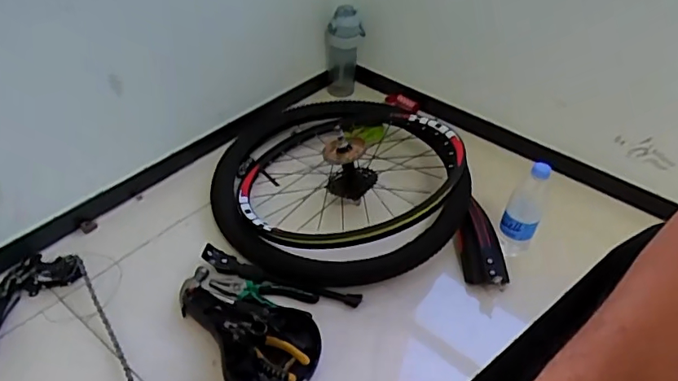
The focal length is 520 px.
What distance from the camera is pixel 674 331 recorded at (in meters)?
0.28

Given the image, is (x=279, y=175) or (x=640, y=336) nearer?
(x=640, y=336)

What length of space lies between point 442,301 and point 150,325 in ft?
1.64

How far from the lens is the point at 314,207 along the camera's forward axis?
1053 millimetres

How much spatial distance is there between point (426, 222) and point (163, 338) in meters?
0.48

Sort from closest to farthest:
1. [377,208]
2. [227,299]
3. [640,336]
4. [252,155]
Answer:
[640,336], [227,299], [377,208], [252,155]

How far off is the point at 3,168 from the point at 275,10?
535mm

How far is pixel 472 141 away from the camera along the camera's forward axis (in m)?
1.16

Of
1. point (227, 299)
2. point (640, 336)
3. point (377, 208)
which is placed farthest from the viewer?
point (377, 208)

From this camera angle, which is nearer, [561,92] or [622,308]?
[622,308]

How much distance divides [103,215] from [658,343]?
940 mm

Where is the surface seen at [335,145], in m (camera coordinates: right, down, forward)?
(-0.007, -0.088, 1.019)

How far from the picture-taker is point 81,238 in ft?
3.08

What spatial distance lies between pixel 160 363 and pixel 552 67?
2.800ft

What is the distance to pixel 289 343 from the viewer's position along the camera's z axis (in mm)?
793

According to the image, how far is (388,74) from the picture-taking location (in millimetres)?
1371

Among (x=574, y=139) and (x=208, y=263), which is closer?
(x=208, y=263)

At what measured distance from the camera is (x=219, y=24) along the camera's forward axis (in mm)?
1050

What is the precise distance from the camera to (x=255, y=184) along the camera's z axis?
1.05 metres

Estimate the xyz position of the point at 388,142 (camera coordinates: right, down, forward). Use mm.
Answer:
(101, -99, 1076)

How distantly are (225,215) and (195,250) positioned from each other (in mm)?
107

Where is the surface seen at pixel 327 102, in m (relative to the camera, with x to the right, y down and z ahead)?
(-0.028, -0.206, 1.237)

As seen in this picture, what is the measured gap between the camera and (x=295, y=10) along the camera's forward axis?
0.98 m
